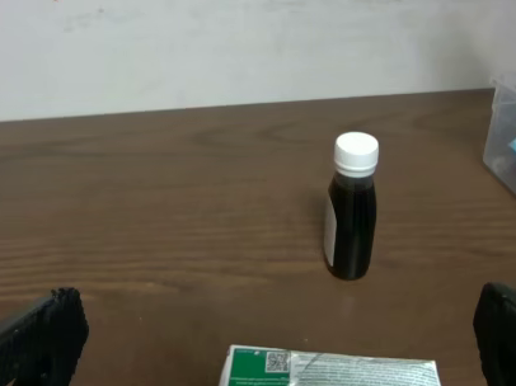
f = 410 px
Before the grasp: does the bottle fit within a 60 mm grip aperture? True or false?
True.
Looking at this photo, what's the depth of the bottle?
The estimated depth of the bottle from the camera is 289 mm.
